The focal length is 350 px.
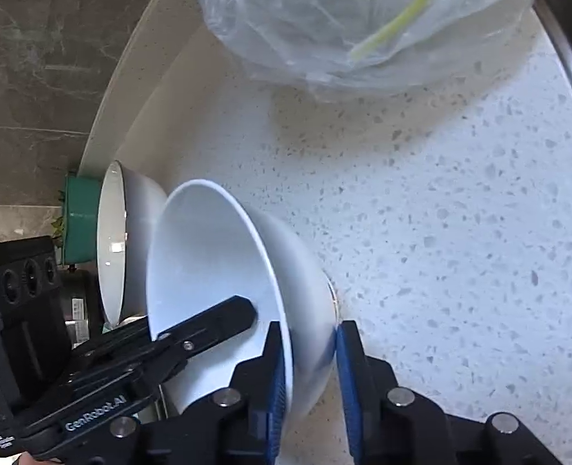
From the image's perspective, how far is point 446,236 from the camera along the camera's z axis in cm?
11.3

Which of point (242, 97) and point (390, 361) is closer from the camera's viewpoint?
point (390, 361)

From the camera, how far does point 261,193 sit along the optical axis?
20.2 centimetres

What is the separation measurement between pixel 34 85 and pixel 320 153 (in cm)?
44.2

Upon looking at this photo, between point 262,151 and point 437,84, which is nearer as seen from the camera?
point 437,84

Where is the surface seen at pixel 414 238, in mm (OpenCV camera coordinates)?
(48, 2, 123)

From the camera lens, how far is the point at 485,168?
101mm

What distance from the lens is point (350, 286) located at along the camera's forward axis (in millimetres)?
147

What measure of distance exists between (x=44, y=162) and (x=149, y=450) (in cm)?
72.5

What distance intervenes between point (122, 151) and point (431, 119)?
54.7 cm

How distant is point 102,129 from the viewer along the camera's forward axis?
0.490 meters

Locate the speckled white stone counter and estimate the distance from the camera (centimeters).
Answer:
(449,214), 11.2 centimeters

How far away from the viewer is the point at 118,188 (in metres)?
0.334

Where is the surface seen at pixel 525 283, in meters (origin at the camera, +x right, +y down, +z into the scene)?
(0.075, 0.016, 0.089)

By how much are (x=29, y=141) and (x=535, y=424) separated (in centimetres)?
72.3

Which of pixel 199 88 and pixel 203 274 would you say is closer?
pixel 203 274

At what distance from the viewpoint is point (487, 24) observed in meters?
0.084

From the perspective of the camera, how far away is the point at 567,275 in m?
0.078
